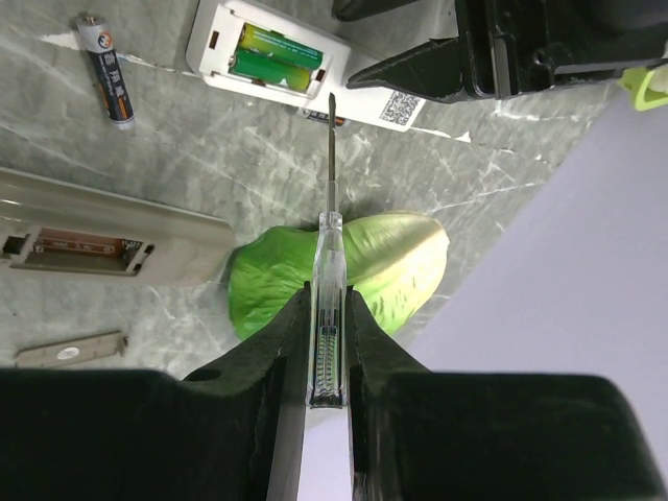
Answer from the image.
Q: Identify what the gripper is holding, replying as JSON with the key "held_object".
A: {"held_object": "screwdriver with a clear handle"}
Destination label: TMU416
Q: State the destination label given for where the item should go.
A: TMU416
Q: Estimate the distance from the camera to the small flat cover located at [69, 350]. Answer in centimeters.
A: Looks like 25.2 centimetres.
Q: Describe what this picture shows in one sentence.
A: A gripper holds a clear-handled screwdriver over a grey marbled surface with two remotes whose battery compartments are open, a loose battery, a small flat cover and a green leafy item that looks like cabbage.
